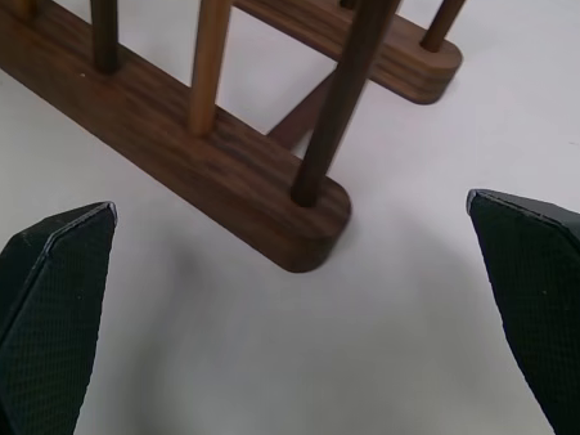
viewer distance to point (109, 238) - 9.8 centimeters.
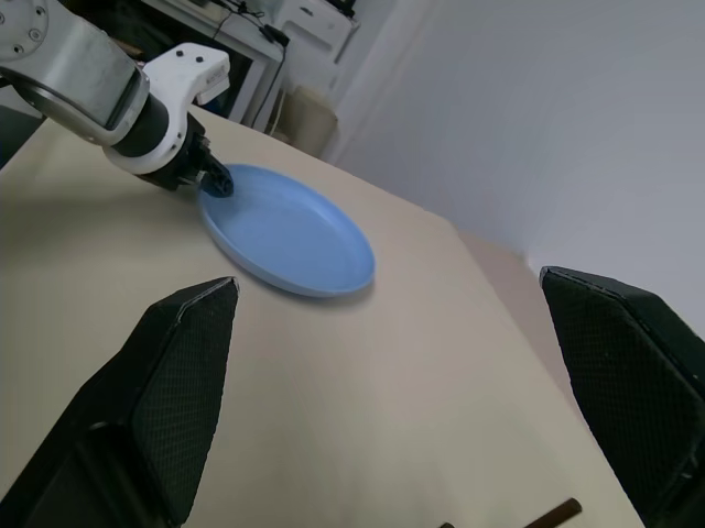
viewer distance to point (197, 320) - 7.7 centimeters.
